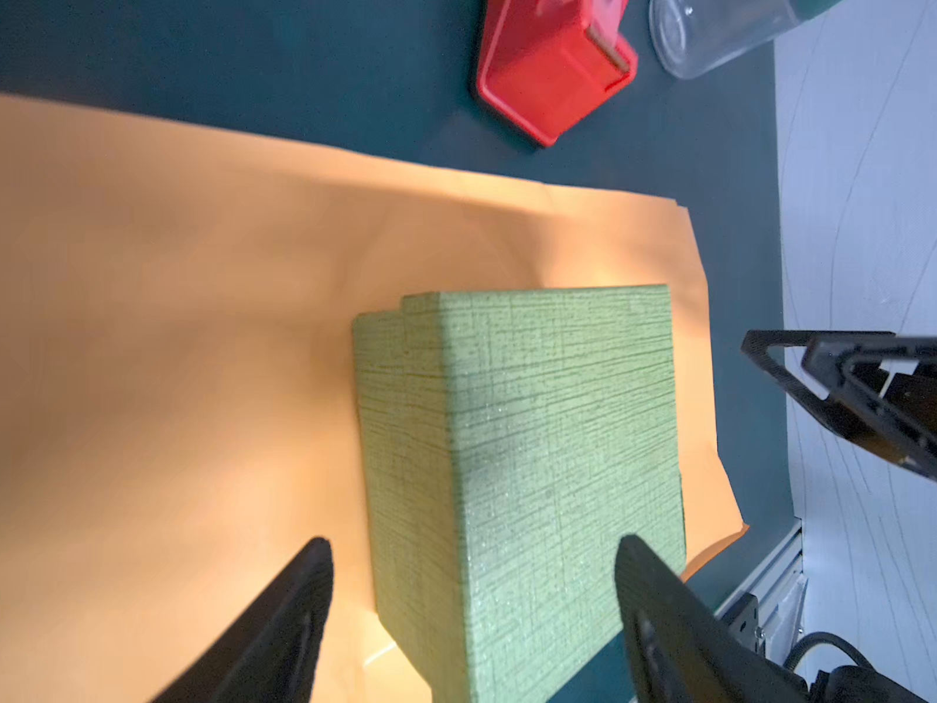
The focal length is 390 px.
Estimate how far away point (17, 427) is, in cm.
10.9
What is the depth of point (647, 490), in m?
0.17
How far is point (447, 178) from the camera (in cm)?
19.5
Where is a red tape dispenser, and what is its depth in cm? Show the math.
Pixel: (558, 60)
Edges: (477, 73), (635, 73)
Apparent size = 635 - 477 = 158 px
True size: about 7.6 cm
Distance = focal length * true size / apparent size = 390 * 7.6 / 158 = 18.8 cm
